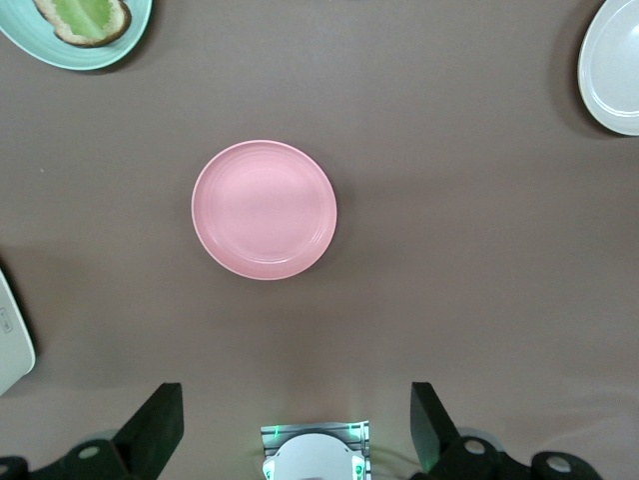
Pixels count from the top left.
Operator: Not the length, the width: how wide is the pink plate at pixel (263, 210)?
1: 20.0 cm 2: 31.5 cm
Robot: 1
Operator: Please give distance of the pink plate at pixel (263, 210) from the beige speckled plate at pixel (615, 64).
1: 27.2 cm 2: 14.9 cm 3: 49.4 cm 4: 8.2 cm
Robot: 3
Operator: Give the depth of the beige speckled plate at pixel (615, 64) relative to the camera.
1: 23.3 cm 2: 48.7 cm 3: 102.1 cm 4: 11.1 cm
Robot: 2
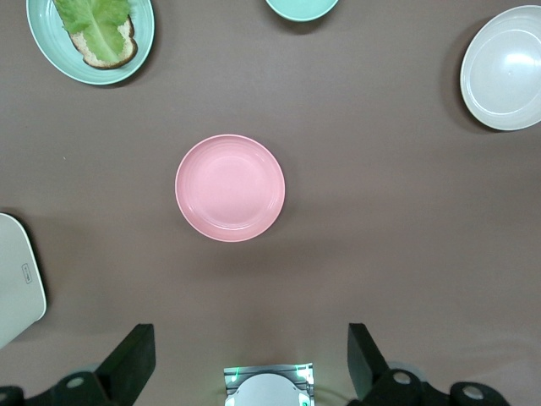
Operator: Give the depth of the pink plate relative to the camera.
1: 105.8 cm 2: 182.7 cm 3: 61.2 cm 4: 315.5 cm
Robot: 3
